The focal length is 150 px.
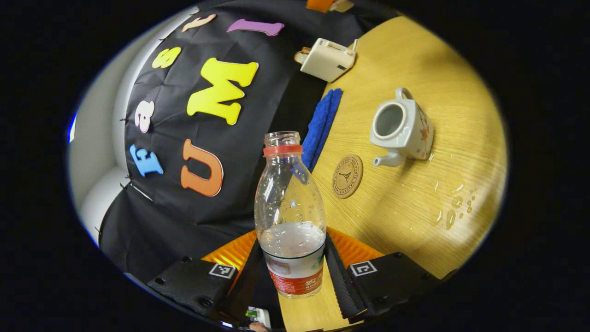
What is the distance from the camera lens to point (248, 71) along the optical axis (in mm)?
469

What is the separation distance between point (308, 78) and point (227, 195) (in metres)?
0.715

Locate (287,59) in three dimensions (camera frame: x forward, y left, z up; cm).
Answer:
(46.3, 2.8, 53.0)

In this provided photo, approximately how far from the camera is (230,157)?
59.4 cm

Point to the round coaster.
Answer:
(347, 176)

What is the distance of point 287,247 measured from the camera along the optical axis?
0.299 ft

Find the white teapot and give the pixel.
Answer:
(402,128)

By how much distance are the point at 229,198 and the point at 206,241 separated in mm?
316

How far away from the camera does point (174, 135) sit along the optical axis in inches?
21.21

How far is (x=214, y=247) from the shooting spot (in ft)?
1.923

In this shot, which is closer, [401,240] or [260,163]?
[401,240]

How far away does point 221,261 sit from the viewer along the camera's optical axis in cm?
7.2

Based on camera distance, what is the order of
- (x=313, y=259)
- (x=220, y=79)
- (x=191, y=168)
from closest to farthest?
(x=313, y=259) → (x=220, y=79) → (x=191, y=168)

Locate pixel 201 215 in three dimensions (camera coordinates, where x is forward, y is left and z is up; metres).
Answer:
(0.649, 0.499, -0.284)

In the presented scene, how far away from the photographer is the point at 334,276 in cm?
7.2

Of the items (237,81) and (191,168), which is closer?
(237,81)

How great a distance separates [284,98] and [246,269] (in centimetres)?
61.2

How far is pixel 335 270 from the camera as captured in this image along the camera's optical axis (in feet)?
0.242

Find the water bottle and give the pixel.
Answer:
[289,216]

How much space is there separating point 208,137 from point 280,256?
2.092 feet
